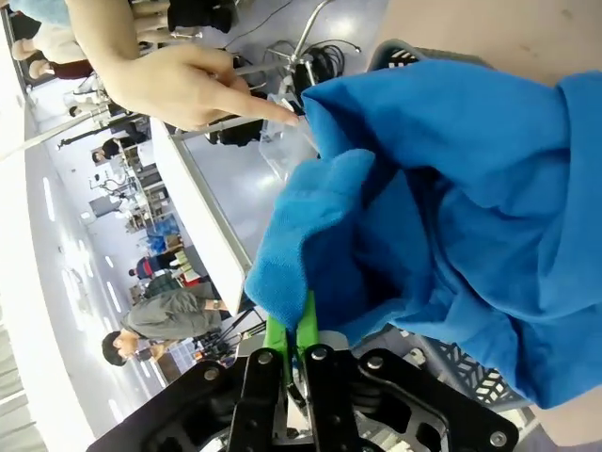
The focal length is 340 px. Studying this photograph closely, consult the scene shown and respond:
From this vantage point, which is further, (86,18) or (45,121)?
(45,121)

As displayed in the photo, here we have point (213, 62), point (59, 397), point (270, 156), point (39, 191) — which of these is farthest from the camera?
point (39, 191)

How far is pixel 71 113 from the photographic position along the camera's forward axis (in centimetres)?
567.6

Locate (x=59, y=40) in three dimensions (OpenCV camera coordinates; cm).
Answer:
(-163.0, -131.4, 161.1)

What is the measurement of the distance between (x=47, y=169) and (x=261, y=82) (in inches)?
230.20

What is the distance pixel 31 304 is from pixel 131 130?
169.32 inches

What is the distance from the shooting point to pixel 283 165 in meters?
2.322

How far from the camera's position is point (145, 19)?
79.69 inches

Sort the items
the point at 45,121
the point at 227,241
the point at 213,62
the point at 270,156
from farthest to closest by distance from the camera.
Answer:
the point at 45,121 → the point at 270,156 → the point at 227,241 → the point at 213,62

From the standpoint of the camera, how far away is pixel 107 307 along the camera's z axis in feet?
19.471

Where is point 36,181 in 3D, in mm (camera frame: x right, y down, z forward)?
(-4525, -922, 4541)

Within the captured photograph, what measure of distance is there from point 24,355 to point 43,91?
544.7 cm

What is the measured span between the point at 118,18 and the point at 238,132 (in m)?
2.041

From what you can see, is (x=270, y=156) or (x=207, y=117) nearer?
(x=207, y=117)

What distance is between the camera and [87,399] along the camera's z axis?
3115mm

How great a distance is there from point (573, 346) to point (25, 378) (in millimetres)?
4384

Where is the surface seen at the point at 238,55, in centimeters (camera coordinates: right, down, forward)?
(-47.9, -139.2, 236.0)

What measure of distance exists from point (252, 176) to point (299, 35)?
155.8 cm

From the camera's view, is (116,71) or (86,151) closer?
(116,71)

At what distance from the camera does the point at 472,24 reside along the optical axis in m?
0.261

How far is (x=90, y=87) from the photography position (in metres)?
4.184

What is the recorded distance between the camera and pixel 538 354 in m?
0.220

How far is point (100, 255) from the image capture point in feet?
20.438
